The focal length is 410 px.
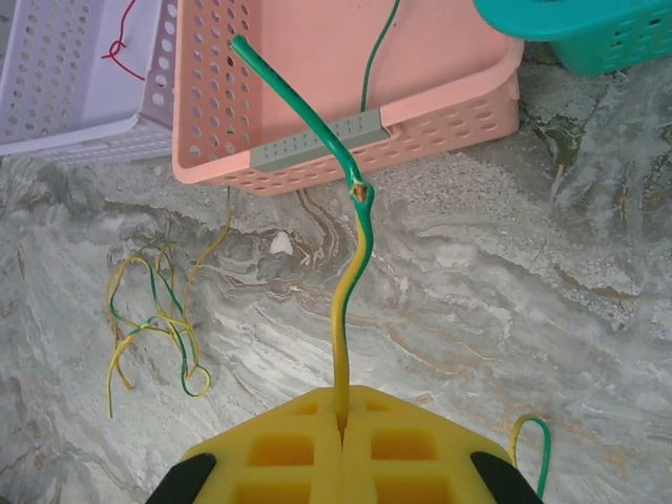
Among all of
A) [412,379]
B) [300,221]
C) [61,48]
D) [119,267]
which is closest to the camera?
[412,379]

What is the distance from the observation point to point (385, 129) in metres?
0.197

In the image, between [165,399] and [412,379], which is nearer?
[412,379]

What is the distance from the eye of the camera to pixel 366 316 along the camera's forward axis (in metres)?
0.273

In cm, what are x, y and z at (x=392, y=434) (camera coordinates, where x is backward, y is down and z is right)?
(-7.2, 3.2, 1.0)

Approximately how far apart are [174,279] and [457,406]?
0.862ft

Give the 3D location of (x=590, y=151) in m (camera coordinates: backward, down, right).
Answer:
(-0.223, -0.055, 0.139)

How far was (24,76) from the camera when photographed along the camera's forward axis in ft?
1.438

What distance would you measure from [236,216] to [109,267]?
0.575ft

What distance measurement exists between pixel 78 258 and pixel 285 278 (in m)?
0.286

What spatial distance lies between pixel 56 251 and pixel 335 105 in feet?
1.266

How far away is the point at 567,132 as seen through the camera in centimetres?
23.0

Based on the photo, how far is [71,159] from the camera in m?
0.437

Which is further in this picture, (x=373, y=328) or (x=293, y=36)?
(x=293, y=36)

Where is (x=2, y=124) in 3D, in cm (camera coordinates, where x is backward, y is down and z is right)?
(-42.3, -13.3, -34.9)

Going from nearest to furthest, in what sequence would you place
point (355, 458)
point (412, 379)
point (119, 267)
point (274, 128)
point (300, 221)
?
1. point (355, 458)
2. point (412, 379)
3. point (300, 221)
4. point (274, 128)
5. point (119, 267)

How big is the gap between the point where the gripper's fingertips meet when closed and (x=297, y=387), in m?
0.208

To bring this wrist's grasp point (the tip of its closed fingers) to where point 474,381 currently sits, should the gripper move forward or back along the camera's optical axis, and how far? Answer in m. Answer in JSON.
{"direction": "forward", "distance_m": 0.141}

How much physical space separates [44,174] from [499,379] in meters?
0.576

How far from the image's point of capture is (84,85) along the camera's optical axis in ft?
1.602

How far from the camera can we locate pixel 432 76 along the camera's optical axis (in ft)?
0.891

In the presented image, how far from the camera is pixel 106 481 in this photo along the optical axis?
0.373 meters

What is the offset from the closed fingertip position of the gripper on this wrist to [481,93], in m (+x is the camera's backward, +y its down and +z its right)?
(-0.079, -0.102, 0.060)

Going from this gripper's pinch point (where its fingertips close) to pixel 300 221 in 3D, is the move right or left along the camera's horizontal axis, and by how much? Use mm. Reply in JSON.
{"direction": "left", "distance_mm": 29}

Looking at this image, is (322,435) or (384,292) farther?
(384,292)

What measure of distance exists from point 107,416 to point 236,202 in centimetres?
24.3

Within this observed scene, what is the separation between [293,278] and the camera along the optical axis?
0.307 meters
